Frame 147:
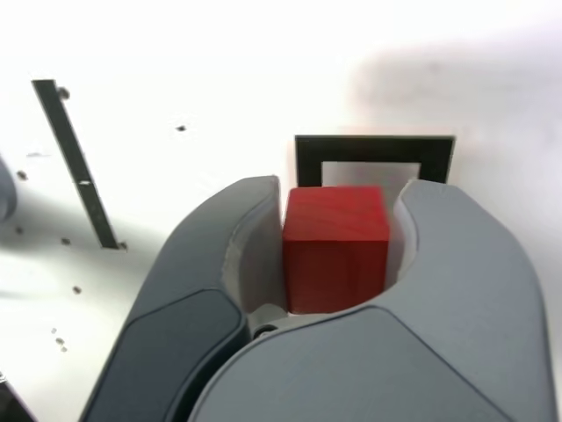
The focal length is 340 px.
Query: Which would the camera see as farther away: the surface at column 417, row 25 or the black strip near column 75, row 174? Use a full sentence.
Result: Ranking the surface at column 417, row 25 and the black strip near column 75, row 174 by depth, the farther comes out as the black strip near column 75, row 174.
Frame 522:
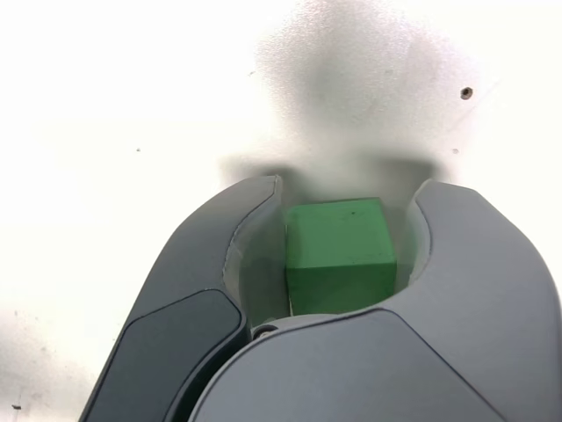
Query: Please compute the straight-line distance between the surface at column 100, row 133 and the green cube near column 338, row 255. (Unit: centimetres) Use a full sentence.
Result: The vector from the surface at column 100, row 133 to the green cube near column 338, row 255 has a length of 11.4 centimeters.
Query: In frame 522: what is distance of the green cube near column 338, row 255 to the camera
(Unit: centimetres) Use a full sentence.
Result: The range from the camera to the green cube near column 338, row 255 is 12.3 centimeters.
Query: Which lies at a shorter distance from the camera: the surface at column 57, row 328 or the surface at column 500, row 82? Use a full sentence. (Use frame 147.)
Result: Between the surface at column 57, row 328 and the surface at column 500, row 82, the one that comes first in depth is the surface at column 500, row 82.
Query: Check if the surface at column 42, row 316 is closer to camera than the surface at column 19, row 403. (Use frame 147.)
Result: Yes
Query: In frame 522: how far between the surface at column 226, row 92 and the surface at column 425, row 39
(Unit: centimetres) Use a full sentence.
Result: The distance of the surface at column 226, row 92 from the surface at column 425, row 39 is about 7.6 centimeters.
